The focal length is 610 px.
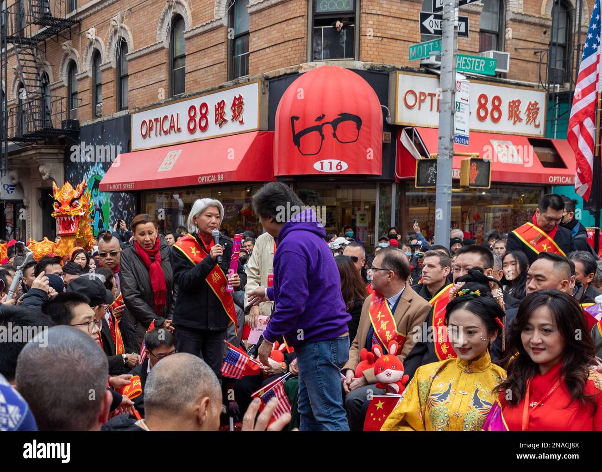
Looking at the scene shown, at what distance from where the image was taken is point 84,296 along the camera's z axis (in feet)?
13.4

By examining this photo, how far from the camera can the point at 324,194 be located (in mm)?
13141

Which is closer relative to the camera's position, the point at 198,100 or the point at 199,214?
the point at 199,214

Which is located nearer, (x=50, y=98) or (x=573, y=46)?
(x=573, y=46)

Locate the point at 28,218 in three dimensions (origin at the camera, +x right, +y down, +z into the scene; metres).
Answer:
(-11.19, -0.70, 24.86)

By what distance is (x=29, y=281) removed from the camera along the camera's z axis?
650cm

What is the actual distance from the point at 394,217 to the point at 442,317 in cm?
837

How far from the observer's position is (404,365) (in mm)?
4531

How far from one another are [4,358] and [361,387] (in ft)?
8.97

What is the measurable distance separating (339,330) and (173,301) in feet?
9.02

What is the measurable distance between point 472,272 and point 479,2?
11190mm

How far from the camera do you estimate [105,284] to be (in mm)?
5969

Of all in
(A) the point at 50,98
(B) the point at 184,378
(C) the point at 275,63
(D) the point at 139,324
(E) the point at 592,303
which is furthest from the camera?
(A) the point at 50,98

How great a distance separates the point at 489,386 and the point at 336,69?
9.57 metres

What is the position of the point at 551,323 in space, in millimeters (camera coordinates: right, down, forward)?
(1297, 454, 3137)

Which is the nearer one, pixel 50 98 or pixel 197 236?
pixel 197 236

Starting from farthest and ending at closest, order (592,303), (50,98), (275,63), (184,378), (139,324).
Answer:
(50,98), (275,63), (139,324), (592,303), (184,378)

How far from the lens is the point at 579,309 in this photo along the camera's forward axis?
3180mm

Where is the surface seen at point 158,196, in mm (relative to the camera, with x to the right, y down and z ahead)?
(-4211, -1174, 17844)

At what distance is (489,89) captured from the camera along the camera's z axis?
13.5m

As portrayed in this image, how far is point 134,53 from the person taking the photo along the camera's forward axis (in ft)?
59.0

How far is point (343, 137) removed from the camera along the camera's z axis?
1170cm

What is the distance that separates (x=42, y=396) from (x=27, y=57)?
84.0 ft
